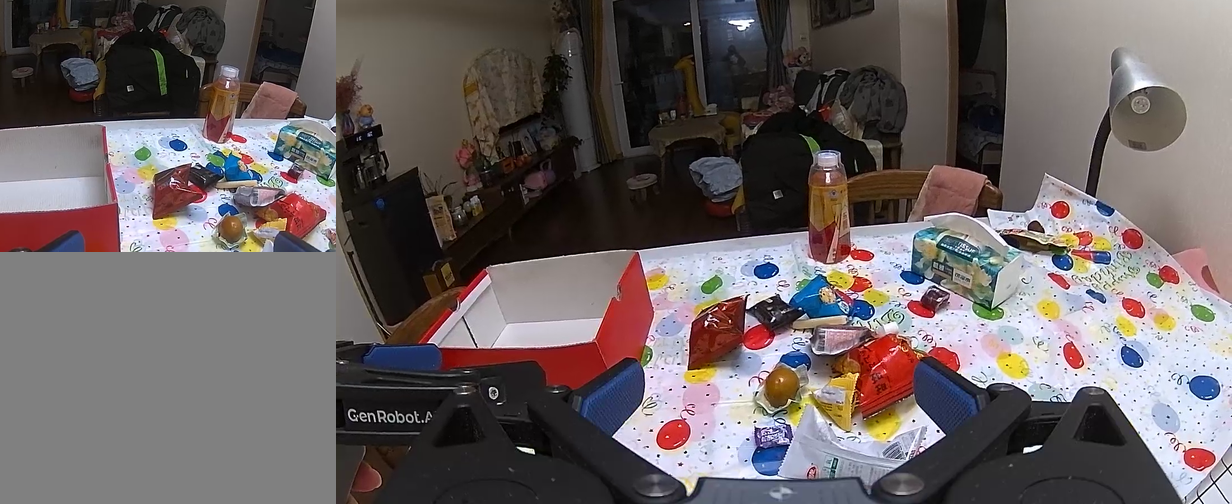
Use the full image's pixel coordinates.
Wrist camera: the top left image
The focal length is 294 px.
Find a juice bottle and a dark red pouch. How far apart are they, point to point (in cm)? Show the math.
Juice bottle: pixel (221, 105), depth ≈ 67.8 cm
Dark red pouch: pixel (172, 190), depth ≈ 47.5 cm
Gap across the image ≈ 21.3 cm
Depth gap = 67.8 - 47.5 = 20.3 cm
Distance = √(gap across the image² + depth gap²) = √(21.3² + 20.3²) = 29.4 cm
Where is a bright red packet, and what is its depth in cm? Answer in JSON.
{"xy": [299, 214], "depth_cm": 44.8}
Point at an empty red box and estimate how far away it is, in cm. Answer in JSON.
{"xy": [31, 223], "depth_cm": 31.0}
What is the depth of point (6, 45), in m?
4.018
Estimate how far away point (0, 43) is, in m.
3.884
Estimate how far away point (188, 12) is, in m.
2.239
